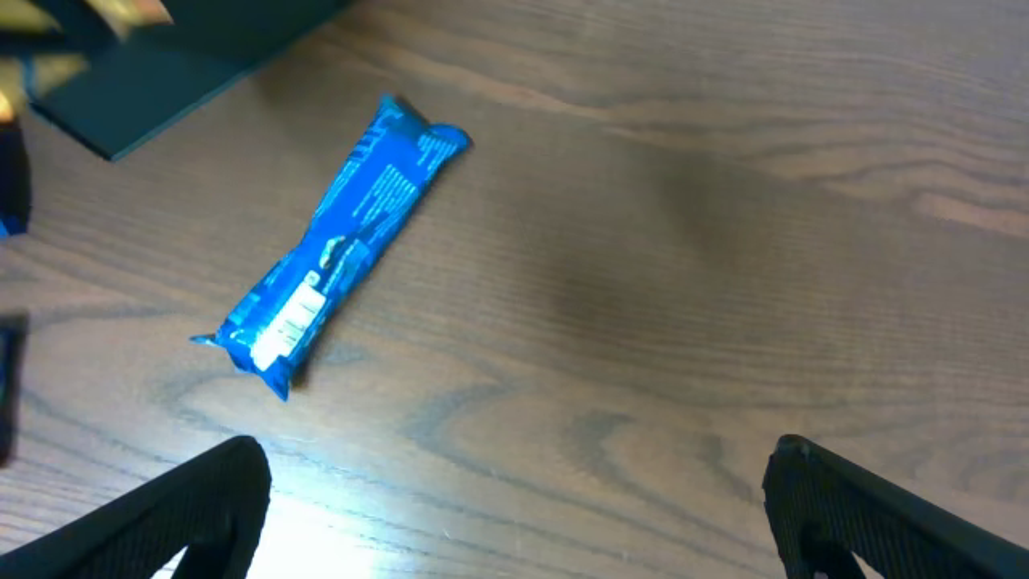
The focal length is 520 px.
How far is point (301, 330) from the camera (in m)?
0.28
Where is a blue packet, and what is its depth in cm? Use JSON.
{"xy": [266, 335], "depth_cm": 26.7}
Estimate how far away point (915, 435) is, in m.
0.32
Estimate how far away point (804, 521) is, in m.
0.08
